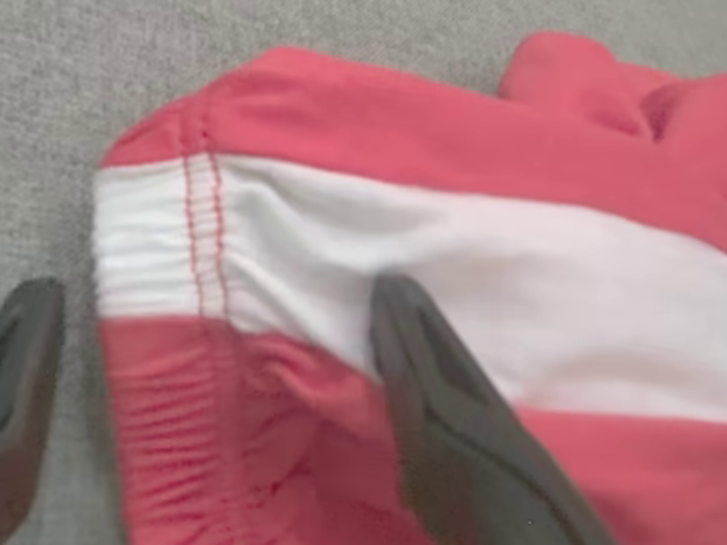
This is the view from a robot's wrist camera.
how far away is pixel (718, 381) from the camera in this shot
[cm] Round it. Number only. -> 13
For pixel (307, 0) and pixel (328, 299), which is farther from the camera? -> pixel (307, 0)
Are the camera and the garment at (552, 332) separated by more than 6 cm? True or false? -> true
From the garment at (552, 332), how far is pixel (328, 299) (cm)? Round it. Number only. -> 3
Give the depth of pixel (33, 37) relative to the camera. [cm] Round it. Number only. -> 12
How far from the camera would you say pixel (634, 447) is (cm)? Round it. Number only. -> 12
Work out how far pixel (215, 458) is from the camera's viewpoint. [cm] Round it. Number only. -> 10
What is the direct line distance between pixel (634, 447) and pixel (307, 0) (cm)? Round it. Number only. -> 11
